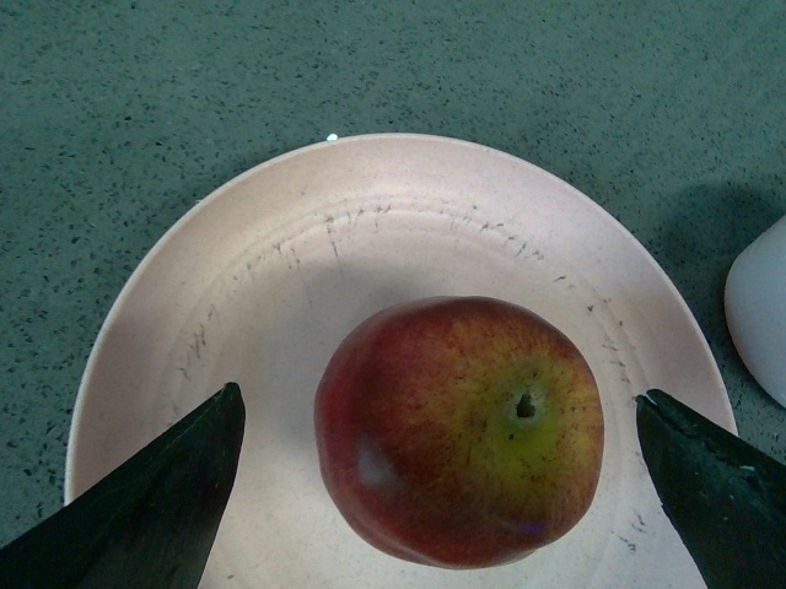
The remaining forward travel before the fingers are even with the plate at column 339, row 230 is 4 inches.
From the viewpoint of this photo, the apple is 4 inches away.
